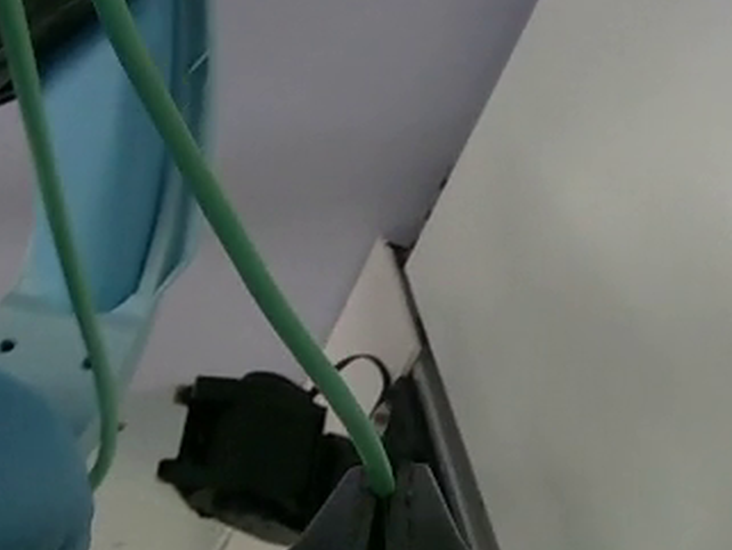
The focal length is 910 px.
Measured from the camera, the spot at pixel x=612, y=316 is 0.424m away.
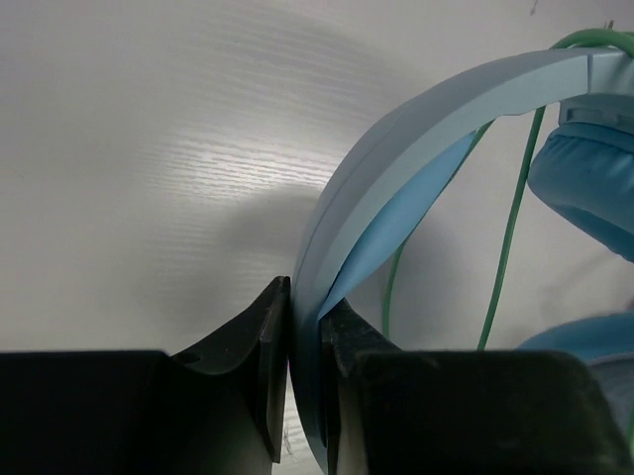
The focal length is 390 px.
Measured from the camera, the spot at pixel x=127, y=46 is 0.183m away.
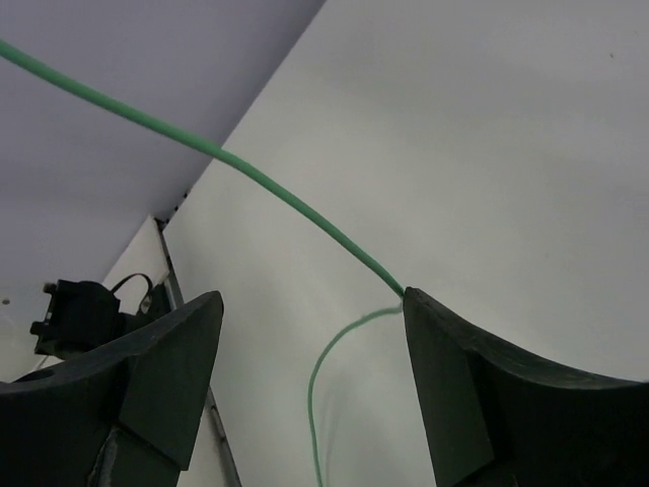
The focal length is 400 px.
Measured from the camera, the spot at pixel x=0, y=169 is 0.602m away.
